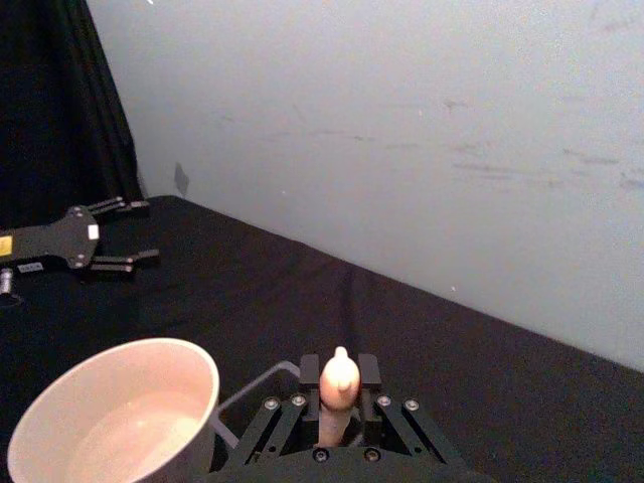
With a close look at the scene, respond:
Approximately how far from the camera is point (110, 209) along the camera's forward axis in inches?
16.65

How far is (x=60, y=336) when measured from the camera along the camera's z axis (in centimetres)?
46.0

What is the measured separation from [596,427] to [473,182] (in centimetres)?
23.2

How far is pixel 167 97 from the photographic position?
0.756 metres

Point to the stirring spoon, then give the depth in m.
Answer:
(340, 382), 0.145 m

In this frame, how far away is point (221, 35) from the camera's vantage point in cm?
57.8

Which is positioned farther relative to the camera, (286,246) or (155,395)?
(286,246)

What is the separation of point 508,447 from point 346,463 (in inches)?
10.43

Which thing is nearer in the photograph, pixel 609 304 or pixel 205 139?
pixel 609 304

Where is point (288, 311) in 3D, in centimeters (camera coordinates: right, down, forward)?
(-3.7, 8.2, 46.9)

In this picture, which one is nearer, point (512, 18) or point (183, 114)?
point (512, 18)

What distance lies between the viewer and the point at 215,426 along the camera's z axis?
183mm

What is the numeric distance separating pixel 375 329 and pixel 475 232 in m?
0.148

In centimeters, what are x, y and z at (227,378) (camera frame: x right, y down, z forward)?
(-8.8, 13.1, 37.9)

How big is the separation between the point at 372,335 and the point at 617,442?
0.214 meters

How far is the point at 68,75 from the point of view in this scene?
0.850 meters

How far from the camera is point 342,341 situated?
0.414m

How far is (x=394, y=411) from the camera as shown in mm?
132
